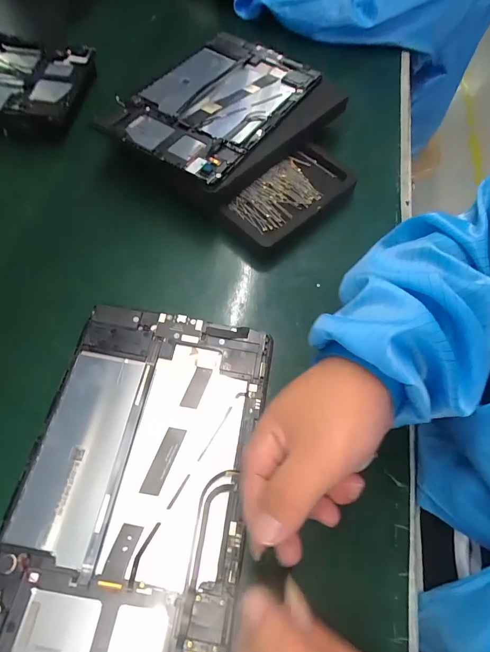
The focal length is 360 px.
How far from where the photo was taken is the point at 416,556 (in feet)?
0.827

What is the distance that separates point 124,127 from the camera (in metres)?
0.361

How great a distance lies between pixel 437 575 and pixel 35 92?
0.616m

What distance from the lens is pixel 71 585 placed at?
214 mm

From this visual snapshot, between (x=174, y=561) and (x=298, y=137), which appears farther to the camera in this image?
(x=298, y=137)

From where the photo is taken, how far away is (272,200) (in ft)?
1.223

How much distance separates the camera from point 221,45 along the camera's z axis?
0.434 m

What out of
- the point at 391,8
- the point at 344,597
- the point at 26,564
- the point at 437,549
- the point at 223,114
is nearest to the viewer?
the point at 26,564

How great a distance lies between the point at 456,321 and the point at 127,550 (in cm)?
24.1

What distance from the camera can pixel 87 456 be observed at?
0.249m

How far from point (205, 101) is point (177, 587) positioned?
0.445 meters

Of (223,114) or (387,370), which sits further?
(223,114)

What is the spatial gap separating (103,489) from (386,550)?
199 mm

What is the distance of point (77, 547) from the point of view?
0.736ft

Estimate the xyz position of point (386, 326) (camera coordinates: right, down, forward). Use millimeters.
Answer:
(72, 0, 184)

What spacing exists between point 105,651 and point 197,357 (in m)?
0.184

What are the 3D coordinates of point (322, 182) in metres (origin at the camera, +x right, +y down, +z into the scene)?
(0.086, -0.159, 0.398)

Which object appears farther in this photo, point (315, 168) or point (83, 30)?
point (83, 30)

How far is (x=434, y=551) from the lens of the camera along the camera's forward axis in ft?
0.939

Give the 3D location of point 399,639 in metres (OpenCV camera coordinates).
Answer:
(0.097, 0.198, 0.227)

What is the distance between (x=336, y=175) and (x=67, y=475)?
38.2cm

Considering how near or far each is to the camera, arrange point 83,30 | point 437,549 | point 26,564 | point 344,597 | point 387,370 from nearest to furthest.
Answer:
point 387,370
point 26,564
point 344,597
point 437,549
point 83,30

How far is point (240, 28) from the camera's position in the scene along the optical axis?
1.956 feet
